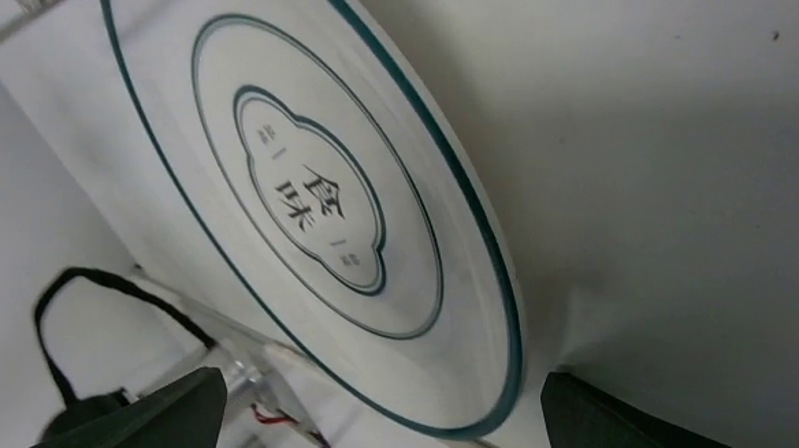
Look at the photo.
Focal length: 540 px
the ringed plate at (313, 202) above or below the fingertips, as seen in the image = Above.
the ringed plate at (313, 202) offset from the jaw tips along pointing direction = 60 millimeters.
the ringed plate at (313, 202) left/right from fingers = Left 22 millimeters.
